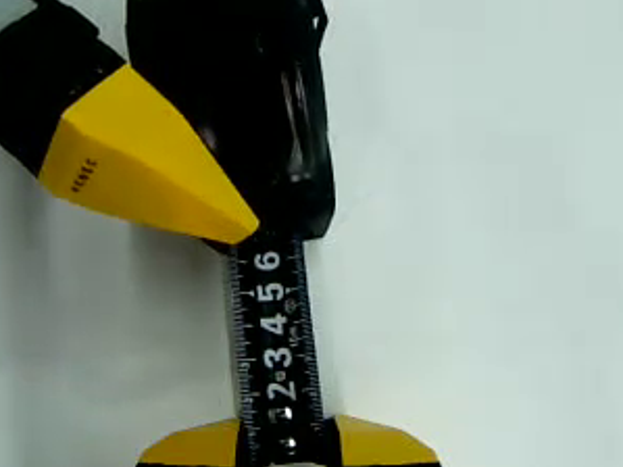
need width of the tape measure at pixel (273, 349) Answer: 2.3 cm wide.
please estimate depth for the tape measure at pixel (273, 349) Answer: 11.9 cm or so.
